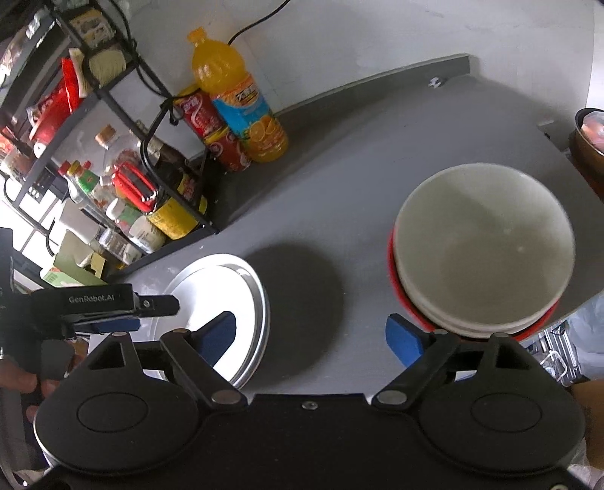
Question: Determine whether the orange juice bottle at (241, 101) is positioned at a distance of less than 70 cm from the camera.
Answer: Yes.

Question: How far is the orange juice bottle at (241, 101) from the red cola can at (211, 127)? Use a full sentence.
Answer: Measured in 3D, the distance from the orange juice bottle at (241, 101) to the red cola can at (211, 127) is 9.1 cm.

Question: Can you tell how far the red cola can at (211, 127) is from the camera? Use a full sentence.
Answer: In camera coordinates, the red cola can at (211, 127) has a depth of 45.4 cm.

Question: How far is the spot at pixel (395, 103) from the spot at pixel (95, 260)? Use a full sentence.
Answer: The Euclidean distance from the spot at pixel (395, 103) to the spot at pixel (95, 260) measures 75.3 cm.

Question: From this vantage point, how far off is the spot at pixel (270, 235)? Use a full sentence.
Answer: Looking through the camera, the spot at pixel (270, 235) is about 41.8 cm away.

Question: camera to the spot at pixel (304, 473) longer than camera to the spot at pixel (395, 103)?
Answer: No.

